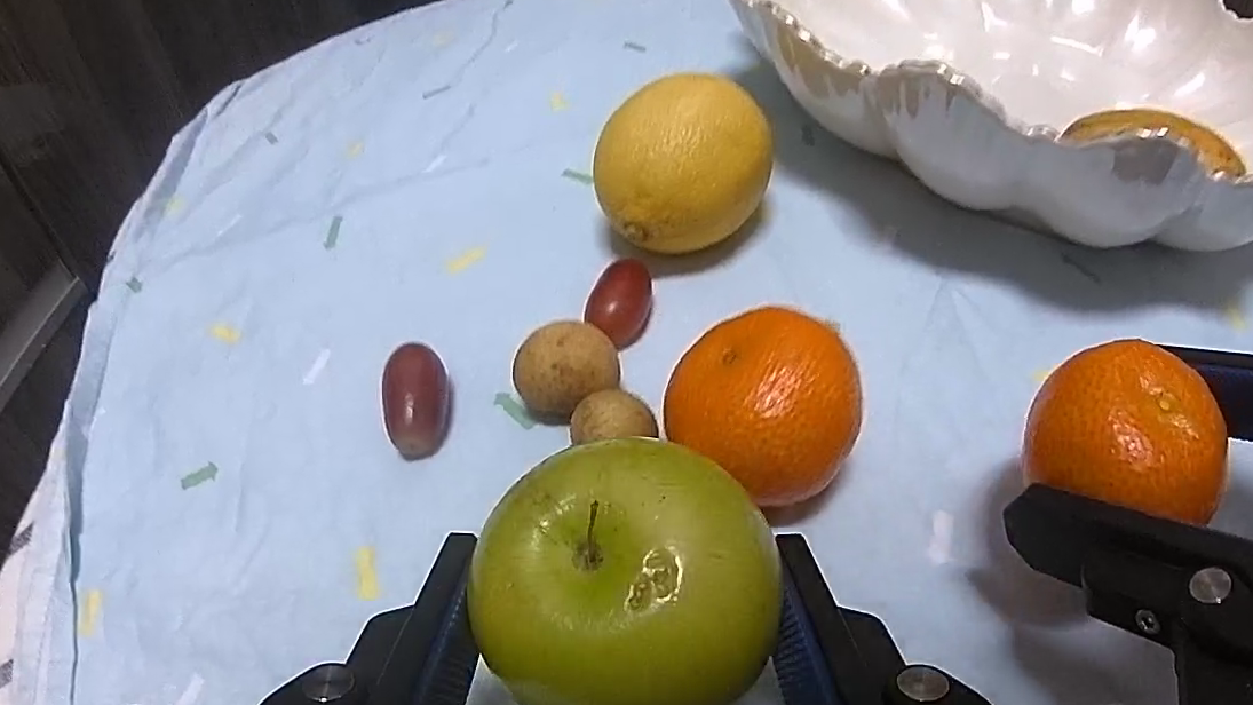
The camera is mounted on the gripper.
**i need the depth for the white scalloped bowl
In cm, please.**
About 29.9cm.

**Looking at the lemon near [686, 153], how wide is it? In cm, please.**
About 5.5cm.

